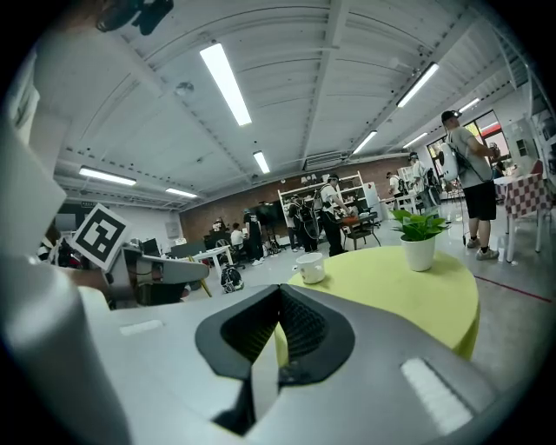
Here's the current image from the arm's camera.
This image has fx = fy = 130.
pixel 355,208 vs pixel 233,252 farther - Pixel 355,208
3D dist pixel 267,232 to the cup at 310,268 - 4.28 metres
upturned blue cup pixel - Can't see any upturned blue cup
